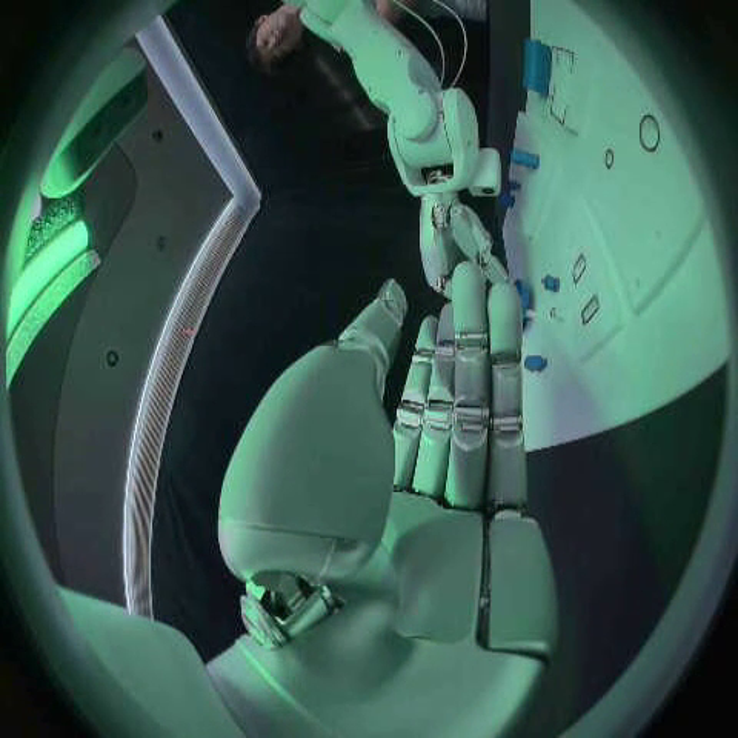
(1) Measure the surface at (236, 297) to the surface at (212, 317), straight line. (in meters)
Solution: I'd say 0.208 m.
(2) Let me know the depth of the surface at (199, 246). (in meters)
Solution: It's roughly 1.084 m from the lens.
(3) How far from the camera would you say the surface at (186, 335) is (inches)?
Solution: About 40.7 in from the camera.
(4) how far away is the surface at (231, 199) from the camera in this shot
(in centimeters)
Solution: Approximately 124.3 cm.
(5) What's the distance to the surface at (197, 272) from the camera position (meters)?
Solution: Roughly 1.080 m.
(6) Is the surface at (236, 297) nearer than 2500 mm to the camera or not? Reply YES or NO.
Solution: YES
